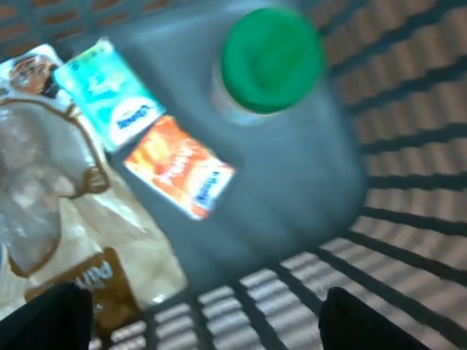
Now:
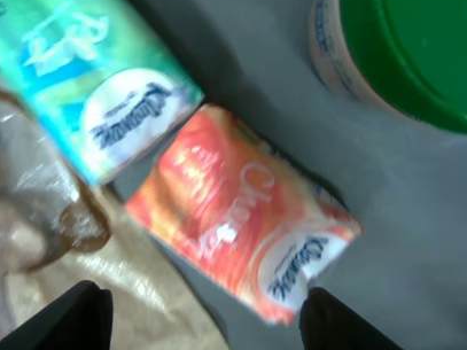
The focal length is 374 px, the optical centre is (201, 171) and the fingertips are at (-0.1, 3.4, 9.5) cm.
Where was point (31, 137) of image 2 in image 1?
[68, 132]
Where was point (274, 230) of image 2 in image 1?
[198, 167]
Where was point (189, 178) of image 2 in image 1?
[158, 146]
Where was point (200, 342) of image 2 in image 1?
[158, 244]
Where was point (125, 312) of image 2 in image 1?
[119, 225]
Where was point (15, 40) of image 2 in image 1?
[83, 80]
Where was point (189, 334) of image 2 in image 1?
[153, 239]
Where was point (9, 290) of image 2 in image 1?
[60, 205]
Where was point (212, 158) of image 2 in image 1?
[169, 137]
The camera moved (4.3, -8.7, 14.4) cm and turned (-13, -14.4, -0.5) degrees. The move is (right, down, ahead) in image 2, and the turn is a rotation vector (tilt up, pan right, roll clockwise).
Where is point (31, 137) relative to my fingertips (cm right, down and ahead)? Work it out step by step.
In image 1: (68, 132)
Lens distortion: small
Corrected for the turn = (68, 132) rotated by (13, 14.4, 0.5) degrees = (164, 46)
Parallax in x = 164 - 31 = 133 px
Pixels from centre = 164 - 201 = -37 px
Depth = (focal length × move right - pixels from centre × move ahead) / parallax = (374 × 4.3 - (-37) × 14.4) / 133 = (1608.2 - (-532.8)) / 133 = 2141 / 133 = 16.1 cm
Right of the camera = (x - centre x) × depth / focal length = (31 - 201) × 16.1 / 374 = -7.3 cm
Down from the camera = (y - centre y) × depth / focal length = (137 - 171) × 16.1 / 374 = -1.5 cm
Offset = (right, down, depth) - fingertips = (-7.3, -1.5, 16.1) - (-0.1, 3.4, 9.5) = (-7.2, -4.9, 6.6) cm
Between the fingers? no
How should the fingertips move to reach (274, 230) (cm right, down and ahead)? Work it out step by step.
In image 1: (198, 167)
Lens distortion: small
Corrected for the turn = (198, 167) rotated by (13, 14.4, 0.5) degrees = (296, 79)
Parallax in y = 79 - 230 = -151 px
Pixels from centre = 79 - 171 = -92 px
Depth = (focal length × move down - pixels from centre × move ahead) / parallax = (374 × (-8.7) - (-92) × 14.4) / (-151) = (-3253.8 - (-1324.8)) / (-151) = -1929 / (-151) = 12.8 cm
Right of the camera = (x - centre x) × depth / focal length = (274 - 201) × 12.8 / 374 = 2.5 cm
Down from the camera = (y - centre y) × depth / focal length = (230 - 171) × 12.8 / 374 = 2.0 cm
Offset = (right, down, depth) - fingertips = (2.5, 2.0, 12.8) - (-0.1, 3.4, 9.5) = (2.6, -1.4, 3.3) cm
Between the fingers? no
